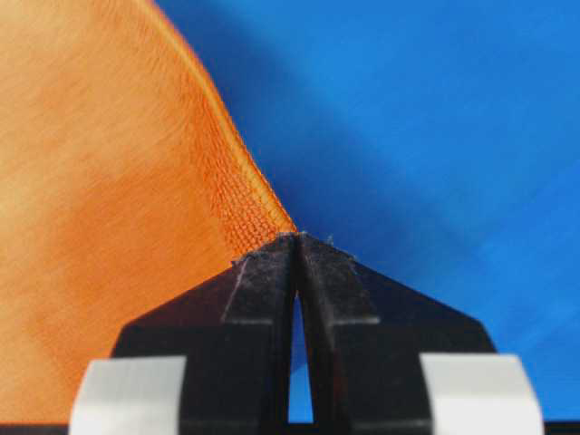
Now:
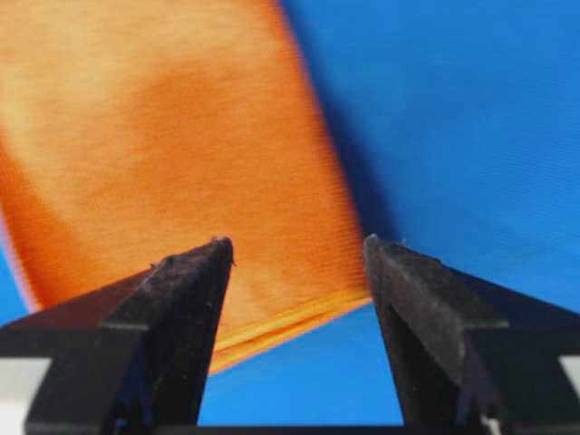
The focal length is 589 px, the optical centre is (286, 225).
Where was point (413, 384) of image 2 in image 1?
on the gripper
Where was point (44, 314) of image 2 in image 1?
on the gripper
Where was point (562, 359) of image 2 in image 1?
on the gripper
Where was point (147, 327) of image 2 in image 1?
on the gripper
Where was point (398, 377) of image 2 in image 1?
on the gripper
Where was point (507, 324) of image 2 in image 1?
on the gripper
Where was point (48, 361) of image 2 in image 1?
on the gripper
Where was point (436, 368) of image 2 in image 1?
on the gripper
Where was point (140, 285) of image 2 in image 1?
on the gripper
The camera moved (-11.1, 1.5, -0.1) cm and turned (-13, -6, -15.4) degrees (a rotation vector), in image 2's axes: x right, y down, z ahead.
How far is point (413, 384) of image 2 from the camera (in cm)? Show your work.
Match in image 1: it moves with the camera, so can't triangulate
Estimated depth ≈ 11.9 cm
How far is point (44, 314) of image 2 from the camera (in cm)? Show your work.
Match in image 1: it moves with the camera, so can't triangulate
Estimated depth ≈ 9.2 cm
